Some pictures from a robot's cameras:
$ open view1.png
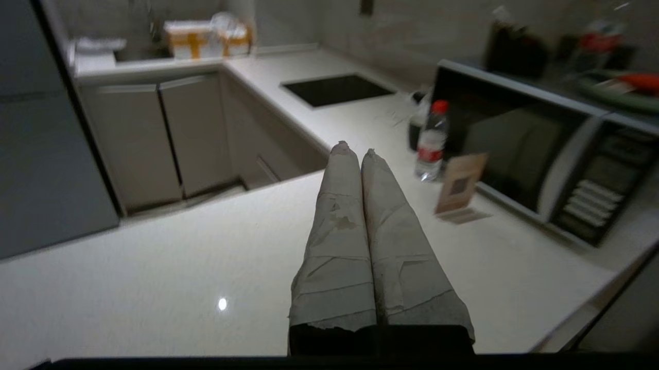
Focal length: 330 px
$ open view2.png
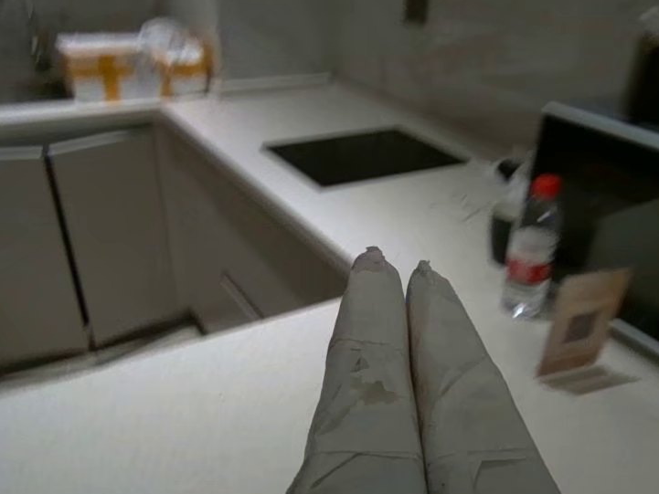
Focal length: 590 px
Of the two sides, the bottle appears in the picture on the right.
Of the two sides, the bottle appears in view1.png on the right.
